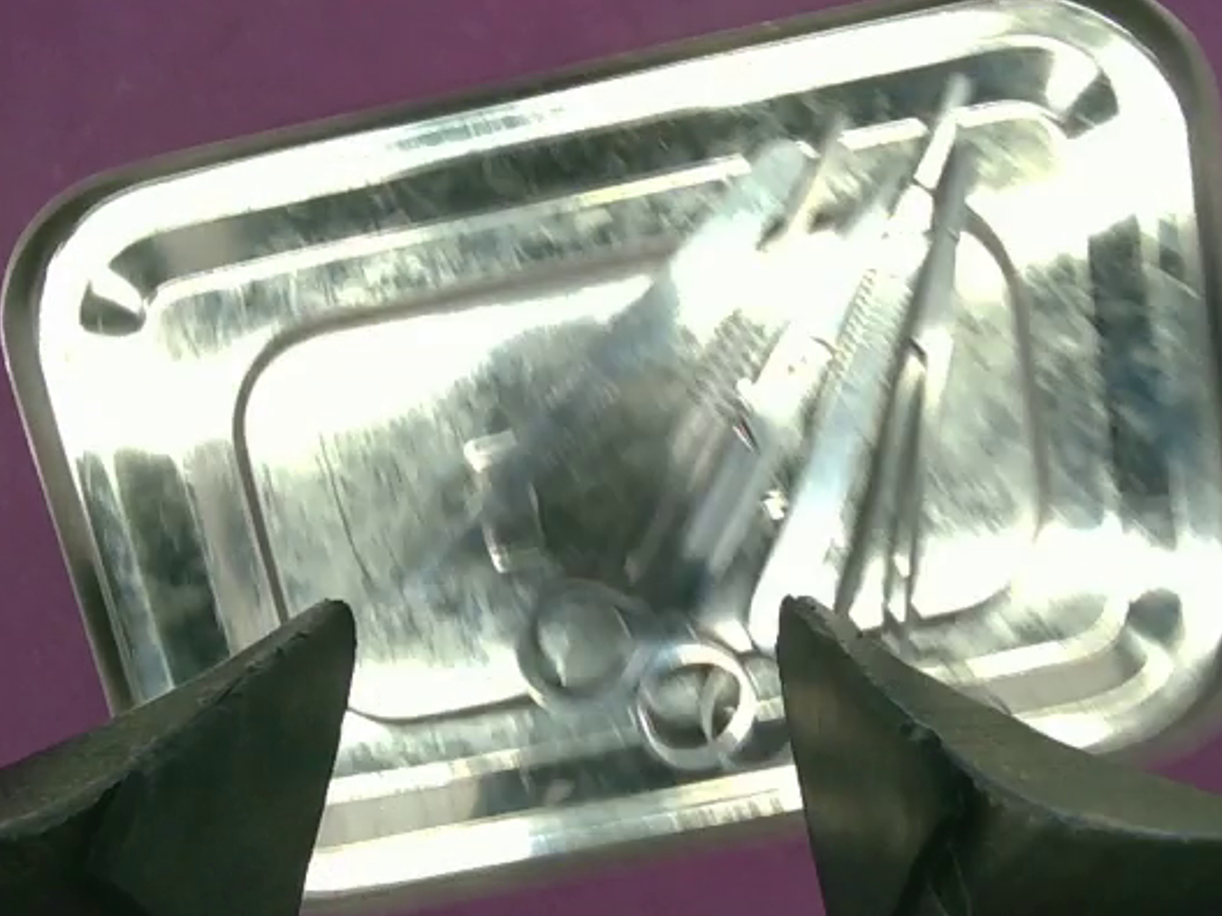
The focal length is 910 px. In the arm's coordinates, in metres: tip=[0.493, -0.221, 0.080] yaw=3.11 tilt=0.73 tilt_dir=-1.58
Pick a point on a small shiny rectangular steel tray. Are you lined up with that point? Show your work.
Small shiny rectangular steel tray: pixel (270, 337)
Going straight down, the gripper lands at: (582, 548)
Error right in the picture ≈ -0.067 m
Error up in the picture ≈ 0.046 m
Picture right, in the arm's axes = (cos(yaw), sin(yaw)) = (cos(3.11), sin(3.11)) = (-1.000, 0.032)
Picture up, in the arm's axes = (-sin(yaw), cos(yaw)) = (-0.032, -1.000)
Move = error right · picture right + error up · picture up = -0.067 · (-1.000, 0.032) + 0.046 · (-0.032, -1.000) = (0.066, -0.048) m
New position = tip + move = (0.493, -0.221) + (0.066, -0.048) = (0.559, -0.269) m
Length of the move = √(0.066² + (-0.048)²) = 0.082 m
Lined up (within 0.02 m)? 0.082 ≥ 0.02, so no
